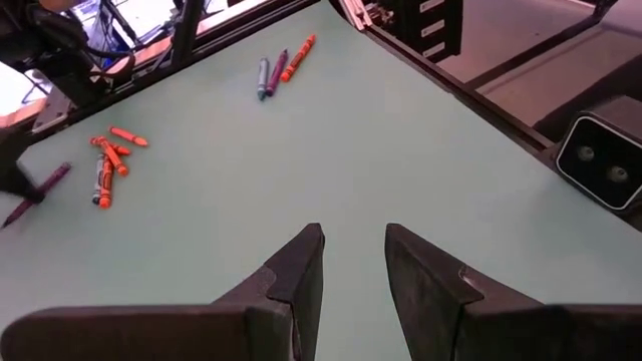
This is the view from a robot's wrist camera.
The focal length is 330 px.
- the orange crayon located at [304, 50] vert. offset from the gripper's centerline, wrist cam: 7.3 cm up.
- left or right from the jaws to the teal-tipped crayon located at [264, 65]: Left.
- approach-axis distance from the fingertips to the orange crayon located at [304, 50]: 32.4 cm.
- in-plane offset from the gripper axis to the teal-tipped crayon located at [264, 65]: 8.3 cm left, then 5.6 cm up.
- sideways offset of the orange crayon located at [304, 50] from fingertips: 3.5 cm left.
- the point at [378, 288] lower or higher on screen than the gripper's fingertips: Lower.
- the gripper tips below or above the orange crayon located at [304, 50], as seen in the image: Below.
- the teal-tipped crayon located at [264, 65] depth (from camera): 39.0 cm.
